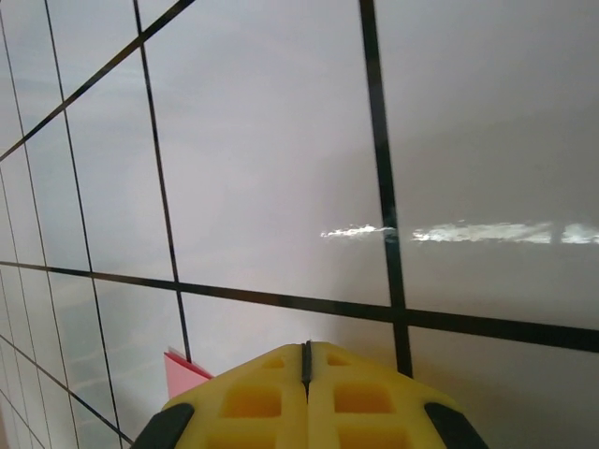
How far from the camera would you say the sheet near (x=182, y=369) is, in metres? I'd estimate 0.159 m.
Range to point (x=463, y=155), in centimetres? Somewhere near 7.2 cm.
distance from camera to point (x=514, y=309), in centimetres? 7.0 cm.
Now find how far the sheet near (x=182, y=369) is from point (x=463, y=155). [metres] It's about 0.142 m.
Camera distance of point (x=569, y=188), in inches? Estimated at 2.4 in.
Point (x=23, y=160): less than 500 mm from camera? yes
